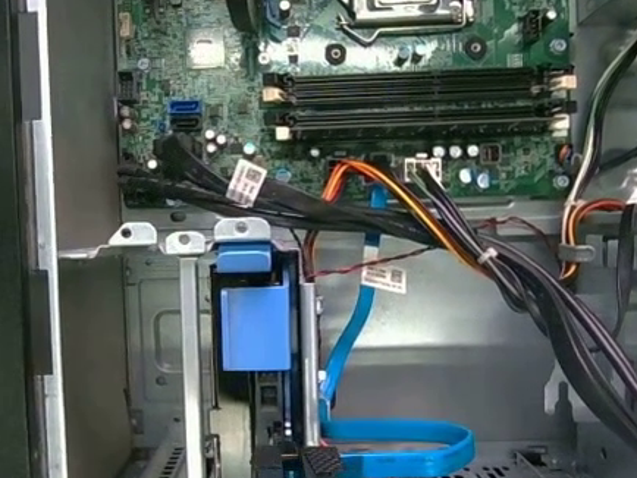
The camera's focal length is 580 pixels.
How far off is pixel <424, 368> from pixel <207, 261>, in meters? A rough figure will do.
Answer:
0.20 m.
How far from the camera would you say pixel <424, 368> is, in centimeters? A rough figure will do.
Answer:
34 cm.
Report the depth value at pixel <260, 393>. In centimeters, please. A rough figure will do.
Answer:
19 cm.
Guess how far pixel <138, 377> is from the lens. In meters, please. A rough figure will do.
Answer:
0.33 m.
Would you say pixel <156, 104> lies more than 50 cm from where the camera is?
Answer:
No.
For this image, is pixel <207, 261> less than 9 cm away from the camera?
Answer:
No.
